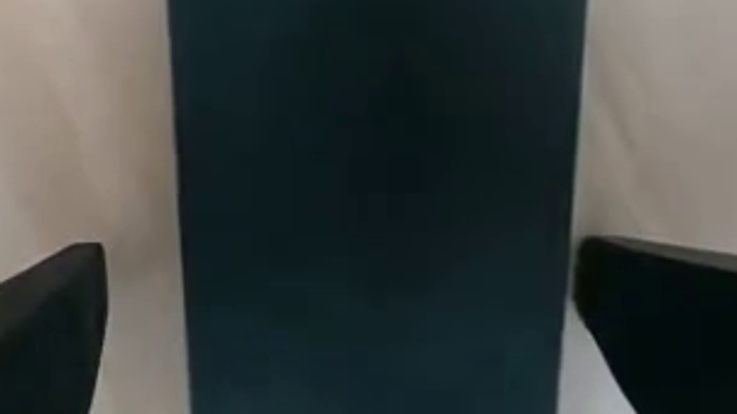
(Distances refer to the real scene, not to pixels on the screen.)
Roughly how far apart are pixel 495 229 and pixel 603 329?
0.018m

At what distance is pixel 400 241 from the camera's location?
0.327 feet

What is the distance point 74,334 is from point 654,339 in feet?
0.210

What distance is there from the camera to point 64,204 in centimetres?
10.3

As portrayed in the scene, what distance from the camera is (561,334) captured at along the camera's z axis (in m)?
0.107

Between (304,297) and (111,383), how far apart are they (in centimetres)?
3.3

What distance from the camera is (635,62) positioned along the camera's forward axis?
0.322 ft

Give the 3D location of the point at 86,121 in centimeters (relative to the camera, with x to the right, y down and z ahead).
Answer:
(-3.6, -1.1, 9.9)

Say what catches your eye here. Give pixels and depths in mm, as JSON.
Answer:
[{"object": "flat black strip", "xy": [373, 175], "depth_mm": 96}]

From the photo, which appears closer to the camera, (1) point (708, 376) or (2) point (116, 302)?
(1) point (708, 376)

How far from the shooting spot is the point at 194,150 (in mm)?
93

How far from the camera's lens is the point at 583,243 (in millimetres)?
105

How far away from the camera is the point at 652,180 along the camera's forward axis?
0.340 ft

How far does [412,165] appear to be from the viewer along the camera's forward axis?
9.6 centimetres

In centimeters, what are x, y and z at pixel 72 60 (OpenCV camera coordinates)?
(-3.8, -1.8, 9.6)
